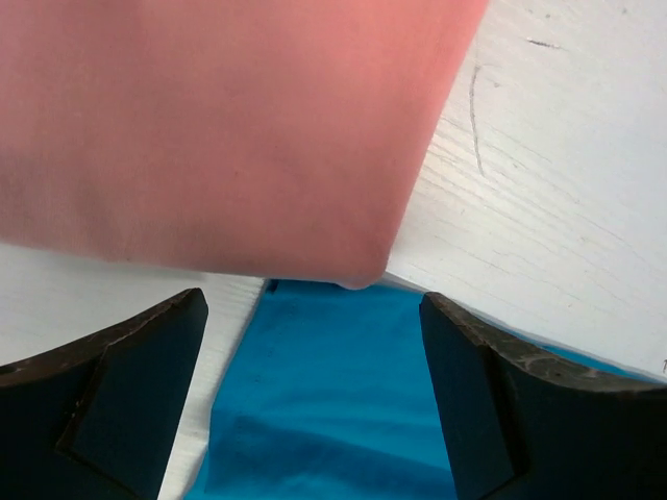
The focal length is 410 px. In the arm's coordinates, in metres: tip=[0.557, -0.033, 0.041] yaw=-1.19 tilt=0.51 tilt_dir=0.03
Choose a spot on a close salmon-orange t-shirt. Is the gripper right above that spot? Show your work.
Close salmon-orange t-shirt: at (210, 135)
Where the gripper would land: (303, 275)
Offset right in the image ≈ -0.028 m
Offset up in the image ≈ 0.061 m
Image right, in the arm's axes = (cos(yaw), sin(yaw)) = (cos(-1.19), sin(-1.19)) = (0.372, -0.928)
Image up, in the arm's axes = (-sin(yaw), cos(yaw)) = (0.928, 0.372)
Move = offset right × image right + offset up × image up = -0.028 × (0.372, -0.928) + 0.061 × (0.928, 0.372) = (0.046, 0.049) m
Target = tip + move = (0.557, -0.033) + (0.046, 0.049) = (0.603, 0.016) m
Length of the move = √(0.046² + 0.049²) = 0.067 m
Lined up (within 0.02 m)? 0.067 ≥ 0.02, so no
